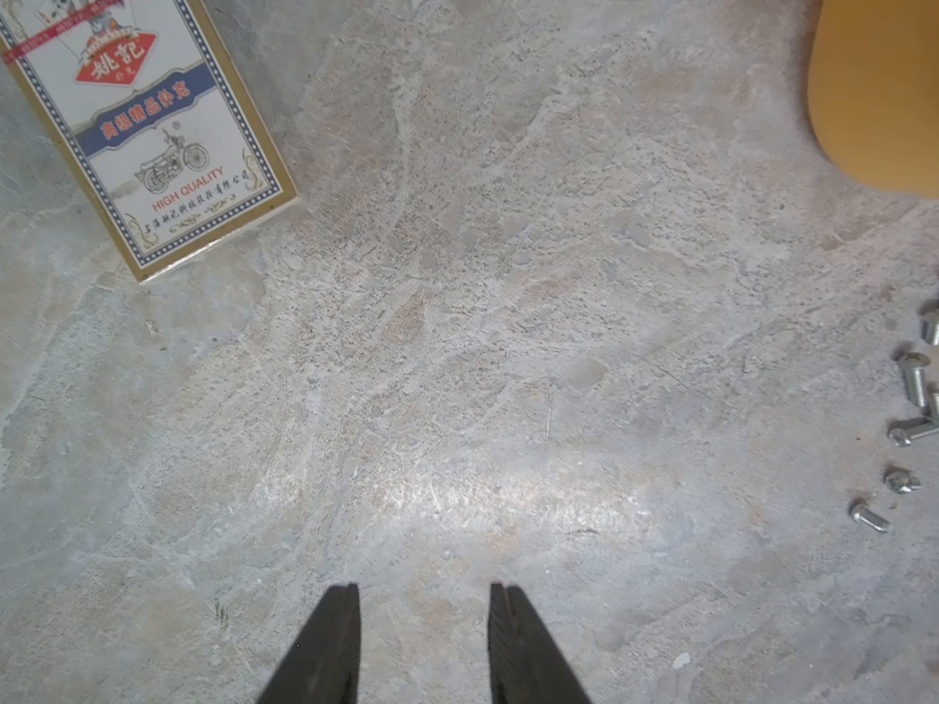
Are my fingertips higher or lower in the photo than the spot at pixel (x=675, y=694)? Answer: The fingertips are higher in the photo.
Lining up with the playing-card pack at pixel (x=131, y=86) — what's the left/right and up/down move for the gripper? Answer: Shift it 3.5 inches left and 3.2 inches up.
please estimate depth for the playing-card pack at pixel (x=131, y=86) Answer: Somewhere near 5.6 inches.
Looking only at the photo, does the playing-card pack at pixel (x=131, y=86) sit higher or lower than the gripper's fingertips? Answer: The playing-card pack at pixel (x=131, y=86) is higher in the photo.
